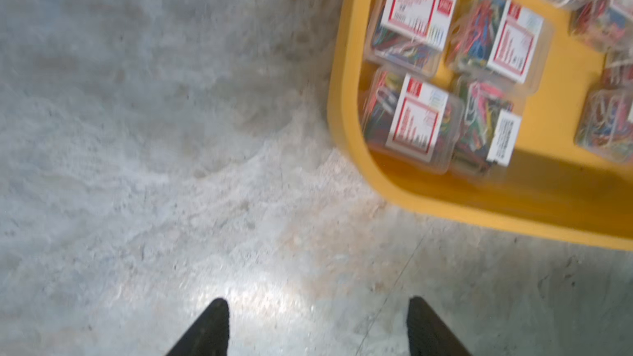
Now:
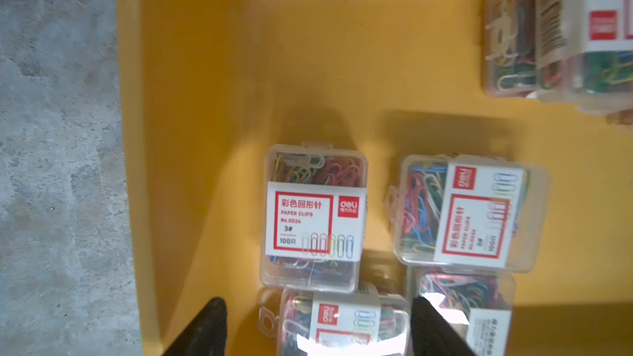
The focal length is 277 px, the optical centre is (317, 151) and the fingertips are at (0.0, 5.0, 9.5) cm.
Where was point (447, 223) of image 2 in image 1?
[499, 40]
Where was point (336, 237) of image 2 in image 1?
[432, 26]
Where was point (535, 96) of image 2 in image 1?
out of view
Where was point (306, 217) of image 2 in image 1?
[416, 2]
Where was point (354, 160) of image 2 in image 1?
out of view
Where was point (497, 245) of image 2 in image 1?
[523, 65]
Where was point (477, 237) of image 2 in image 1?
[514, 55]
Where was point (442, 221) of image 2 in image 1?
[497, 38]
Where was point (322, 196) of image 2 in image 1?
out of view
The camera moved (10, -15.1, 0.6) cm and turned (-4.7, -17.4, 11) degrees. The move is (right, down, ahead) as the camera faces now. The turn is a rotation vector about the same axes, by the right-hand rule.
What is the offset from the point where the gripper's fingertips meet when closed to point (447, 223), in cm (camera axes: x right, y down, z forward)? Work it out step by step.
Match in image 1: (499, 40)
Lens distortion: small
Corrected for the turn = (499, 40) rotated by (4.7, 17.4, -11) degrees = (630, -83)
Shift in y = -83 - 223 = -306 px
Pixels from centre = -83 - 151 = -234 px
Depth = (focal length * move down - pixels from centre * move ahead) / shift = (277 * (-15.1) - (-234) * 0.6) / (-306) = (-4182.7 - (-140.4)) / (-306) = -4042.3 / (-306) = 13.2 cm
Right of the camera: about 6.2 cm
Down from the camera: about 3.2 cm
Offset = (right, down, depth) - fingertips = (6.2, 3.2, 13.2) - (0.0, 5.0, 9.5) = (6.2, -1.8, 3.7) cm
Between the fingers? no
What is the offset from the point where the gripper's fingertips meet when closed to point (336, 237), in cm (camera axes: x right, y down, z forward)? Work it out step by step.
Match in image 1: (432, 26)
Lens distortion: small
Corrected for the turn = (432, 26) rotated by (4.7, 17.4, -11) degrees = (520, -64)
Shift in y = -64 - 237 = -301 px
Pixels from centre = -64 - 151 = -215 px
Depth = (focal length * move down - pixels from centre * move ahead) / shift = (277 * (-15.1) - (-215) * 0.6) / (-301) = (-4182.7 - (-129)) / (-301) = -4053.7 / (-301) = 13.5 cm
Right of the camera: about 0.9 cm
Down from the camera: about 3.9 cm
Offset = (right, down, depth) - fingertips = (0.9, 3.9, 13.5) - (0.0, 5.0, 9.5) = (0.9, -1.1, 4.0) cm
Between the fingers? no
